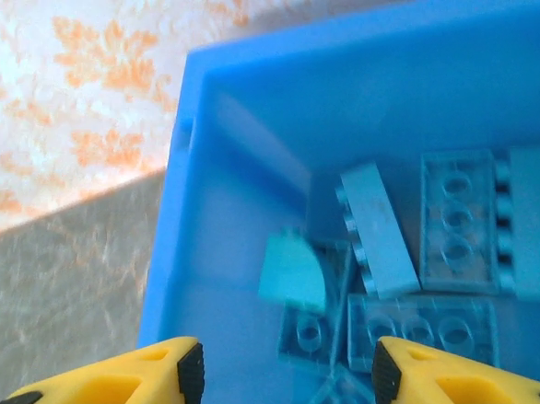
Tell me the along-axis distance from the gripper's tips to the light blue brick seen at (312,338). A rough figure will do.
roughly 0.07 m
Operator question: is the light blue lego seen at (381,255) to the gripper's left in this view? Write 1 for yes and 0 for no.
0
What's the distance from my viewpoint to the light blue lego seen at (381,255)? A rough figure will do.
roughly 0.17 m
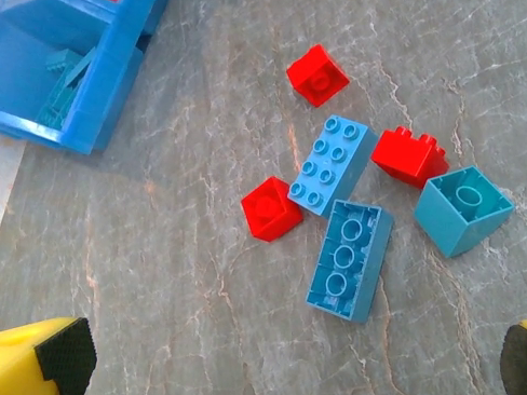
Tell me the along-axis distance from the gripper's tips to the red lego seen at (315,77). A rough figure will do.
roughly 0.23 m
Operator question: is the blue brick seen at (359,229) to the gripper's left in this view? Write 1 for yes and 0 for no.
0
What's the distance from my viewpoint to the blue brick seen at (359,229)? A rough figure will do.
roughly 0.25 m
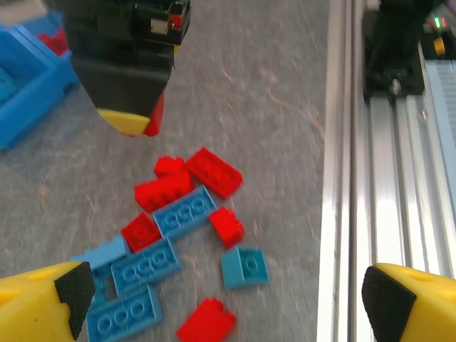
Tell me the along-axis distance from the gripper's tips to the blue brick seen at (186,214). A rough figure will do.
roughly 0.18 m
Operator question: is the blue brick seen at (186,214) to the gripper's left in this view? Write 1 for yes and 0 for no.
1
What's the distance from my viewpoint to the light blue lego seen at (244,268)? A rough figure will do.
roughly 0.26 m
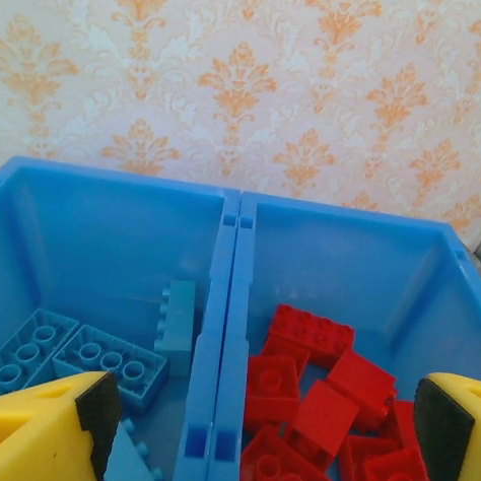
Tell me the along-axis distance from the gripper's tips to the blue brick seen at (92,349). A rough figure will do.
roughly 0.13 m
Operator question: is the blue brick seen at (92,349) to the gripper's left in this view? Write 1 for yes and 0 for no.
1
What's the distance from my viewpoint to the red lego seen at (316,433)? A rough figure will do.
roughly 0.23 m
